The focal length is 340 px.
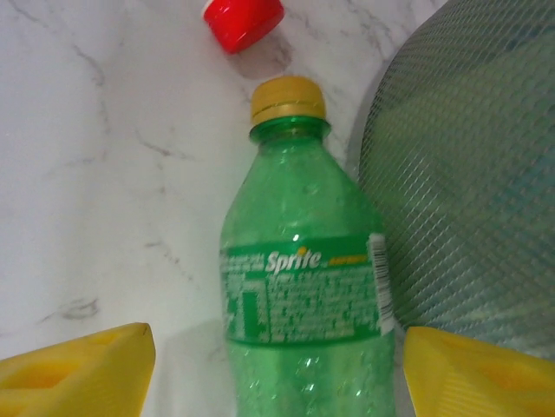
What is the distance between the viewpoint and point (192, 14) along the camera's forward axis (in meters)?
0.148

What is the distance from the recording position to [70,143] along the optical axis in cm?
13.4

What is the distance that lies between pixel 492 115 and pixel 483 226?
3.0 cm

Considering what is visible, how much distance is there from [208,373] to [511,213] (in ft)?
0.417

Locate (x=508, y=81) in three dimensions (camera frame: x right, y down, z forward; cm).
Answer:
(5.9, -3.3, 8.6)

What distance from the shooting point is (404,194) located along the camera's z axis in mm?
127

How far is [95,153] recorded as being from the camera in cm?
13.6

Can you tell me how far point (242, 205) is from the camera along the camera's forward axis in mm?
118

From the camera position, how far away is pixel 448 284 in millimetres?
110

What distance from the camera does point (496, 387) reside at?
61 mm

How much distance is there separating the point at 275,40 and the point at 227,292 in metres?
0.117

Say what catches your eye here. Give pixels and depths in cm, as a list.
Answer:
- green plastic bottle [303, 287]: 10.0 cm
- bin [473, 174]: 9.7 cm

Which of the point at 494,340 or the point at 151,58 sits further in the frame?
the point at 151,58

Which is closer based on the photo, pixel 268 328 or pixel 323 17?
pixel 268 328

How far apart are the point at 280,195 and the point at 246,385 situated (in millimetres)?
63

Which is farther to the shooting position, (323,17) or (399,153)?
(323,17)

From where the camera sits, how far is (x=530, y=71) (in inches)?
3.16

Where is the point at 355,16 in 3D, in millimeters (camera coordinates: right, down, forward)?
(40, -98, 170)
